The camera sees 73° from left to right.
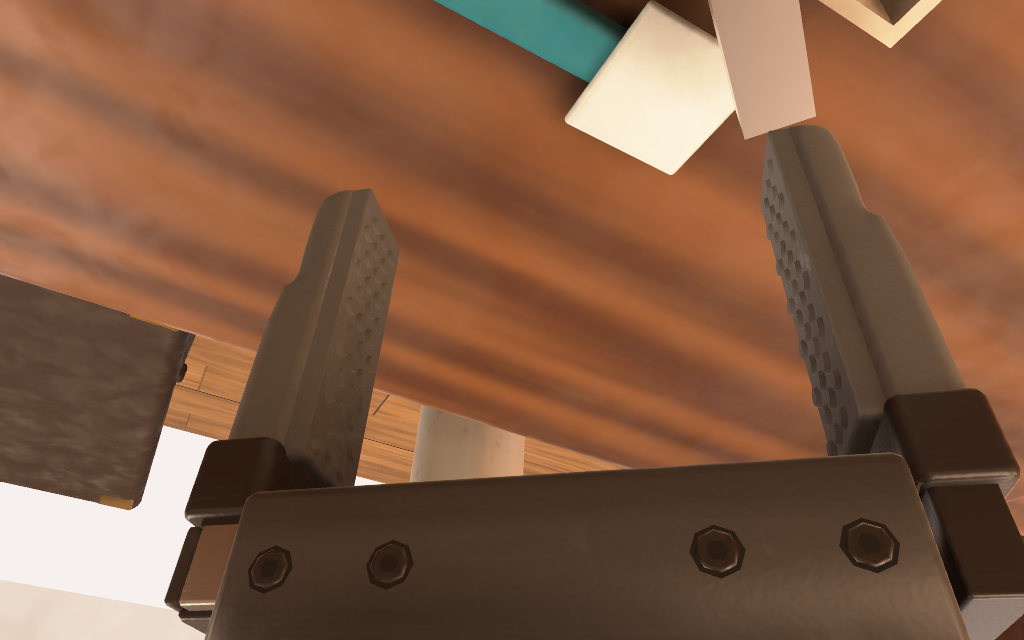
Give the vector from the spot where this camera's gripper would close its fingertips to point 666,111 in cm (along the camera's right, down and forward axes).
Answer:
(3.6, -3.9, 8.0)

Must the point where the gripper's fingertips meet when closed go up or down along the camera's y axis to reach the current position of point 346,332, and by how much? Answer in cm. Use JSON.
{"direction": "down", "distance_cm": 2.5}

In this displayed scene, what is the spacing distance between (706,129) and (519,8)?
0.221 ft

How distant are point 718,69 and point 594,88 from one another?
3.5 cm

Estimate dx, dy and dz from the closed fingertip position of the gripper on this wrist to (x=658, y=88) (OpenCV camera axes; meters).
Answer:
(0.033, -0.044, 0.074)

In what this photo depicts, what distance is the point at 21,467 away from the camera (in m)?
1.16

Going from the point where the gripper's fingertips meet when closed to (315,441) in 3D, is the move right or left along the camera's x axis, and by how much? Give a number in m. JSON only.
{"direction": "left", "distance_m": 0.037}

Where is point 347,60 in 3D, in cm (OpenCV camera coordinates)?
(-5.0, -7.9, 21.3)

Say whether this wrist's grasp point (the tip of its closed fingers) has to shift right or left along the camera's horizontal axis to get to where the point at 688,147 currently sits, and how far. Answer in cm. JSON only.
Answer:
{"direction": "right", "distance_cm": 4.5}

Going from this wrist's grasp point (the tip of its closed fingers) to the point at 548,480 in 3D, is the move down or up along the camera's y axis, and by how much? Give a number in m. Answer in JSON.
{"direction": "down", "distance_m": 0.039}

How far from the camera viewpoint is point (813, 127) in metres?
0.11

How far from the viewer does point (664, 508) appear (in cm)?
6.7

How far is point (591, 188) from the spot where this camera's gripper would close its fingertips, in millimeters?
123

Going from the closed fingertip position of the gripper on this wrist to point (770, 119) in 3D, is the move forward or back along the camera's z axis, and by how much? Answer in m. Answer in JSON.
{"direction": "forward", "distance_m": 0.033}

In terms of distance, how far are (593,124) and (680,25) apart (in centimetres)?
3.8

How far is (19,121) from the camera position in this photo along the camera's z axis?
0.24 m

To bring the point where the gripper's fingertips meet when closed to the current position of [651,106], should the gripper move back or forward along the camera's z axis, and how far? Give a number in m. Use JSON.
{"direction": "forward", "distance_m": 0.079}

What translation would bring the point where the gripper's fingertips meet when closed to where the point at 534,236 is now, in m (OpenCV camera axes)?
(-0.001, -0.009, 0.140)

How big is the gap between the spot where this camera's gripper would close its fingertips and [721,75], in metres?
0.10

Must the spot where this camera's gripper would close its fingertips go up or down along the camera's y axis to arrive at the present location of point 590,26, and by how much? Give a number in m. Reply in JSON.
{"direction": "up", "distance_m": 0.058}
